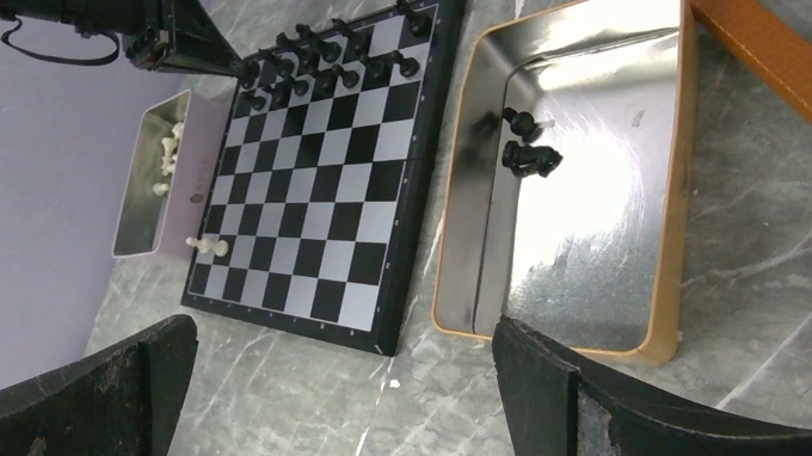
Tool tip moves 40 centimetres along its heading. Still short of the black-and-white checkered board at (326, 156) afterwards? No.
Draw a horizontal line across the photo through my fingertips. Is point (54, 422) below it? Yes.
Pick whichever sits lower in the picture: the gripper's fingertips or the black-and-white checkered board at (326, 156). The gripper's fingertips.
